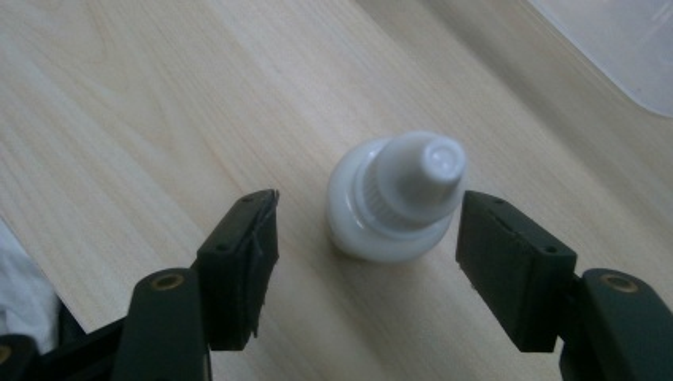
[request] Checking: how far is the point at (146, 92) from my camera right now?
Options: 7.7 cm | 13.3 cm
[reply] 13.3 cm
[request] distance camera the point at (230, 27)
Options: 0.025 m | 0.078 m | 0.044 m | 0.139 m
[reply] 0.139 m
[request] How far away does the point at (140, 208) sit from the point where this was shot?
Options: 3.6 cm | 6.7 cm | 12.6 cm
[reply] 12.6 cm
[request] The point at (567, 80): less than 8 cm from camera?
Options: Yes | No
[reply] No
